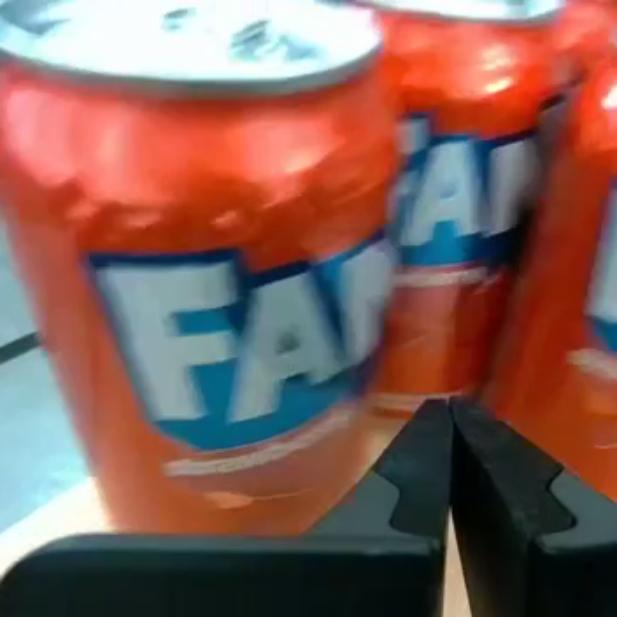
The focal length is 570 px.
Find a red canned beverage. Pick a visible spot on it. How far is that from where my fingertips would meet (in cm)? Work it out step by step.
Where the fingertips would meet: pixel (441, 420), depth ≈ 11.0 cm
Red canned beverage: pixel (191, 125), depth ≈ 6.4 cm
Ahead = object depth − fingertip depth = 6.4 − 11.0 = -4.6 cm
Right of the fingertips ≈ -3.2 cm
Down from the fingertips ≈ -4.1 cm
Straight-line distance = √(ahead² + right² + down²) = √((-4.6)² + (-3.2)² + (-4.1)²) = 6.9 cm
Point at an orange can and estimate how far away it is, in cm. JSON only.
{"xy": [467, 60], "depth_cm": 11.6}
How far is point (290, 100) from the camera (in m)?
0.068
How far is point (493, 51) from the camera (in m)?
0.116
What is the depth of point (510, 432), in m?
0.088
